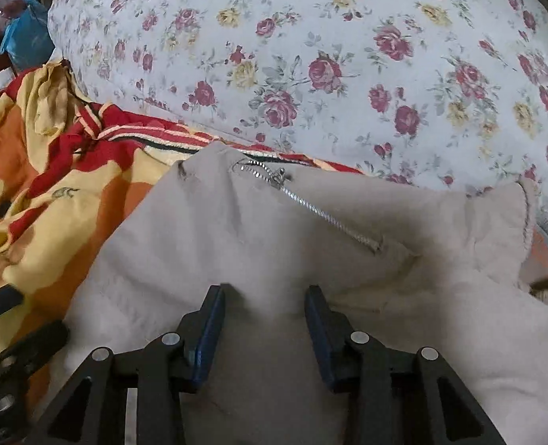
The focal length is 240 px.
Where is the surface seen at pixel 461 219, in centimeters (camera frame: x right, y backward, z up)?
(12.1, -12.3, 0.3)

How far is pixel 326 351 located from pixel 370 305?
4.2cm

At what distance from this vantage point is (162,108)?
0.219 meters

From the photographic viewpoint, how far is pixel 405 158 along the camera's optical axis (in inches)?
6.11

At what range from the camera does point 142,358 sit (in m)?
0.060

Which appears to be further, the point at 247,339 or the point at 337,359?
the point at 247,339

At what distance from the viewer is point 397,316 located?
0.099 meters

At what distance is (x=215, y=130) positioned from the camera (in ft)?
0.691

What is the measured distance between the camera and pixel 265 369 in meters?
0.087

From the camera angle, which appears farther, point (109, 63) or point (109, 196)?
point (109, 63)

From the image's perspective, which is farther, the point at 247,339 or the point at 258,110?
the point at 258,110

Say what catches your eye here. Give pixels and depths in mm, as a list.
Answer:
- beige zippered garment (297,267): 113 mm

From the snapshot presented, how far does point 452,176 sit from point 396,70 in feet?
0.284

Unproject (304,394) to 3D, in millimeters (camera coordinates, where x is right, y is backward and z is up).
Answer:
(13, -79, -69)

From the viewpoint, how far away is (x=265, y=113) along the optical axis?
18.2 cm

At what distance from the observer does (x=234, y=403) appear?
77 millimetres

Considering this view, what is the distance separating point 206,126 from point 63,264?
0.568ft

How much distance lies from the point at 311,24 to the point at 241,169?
0.417 ft
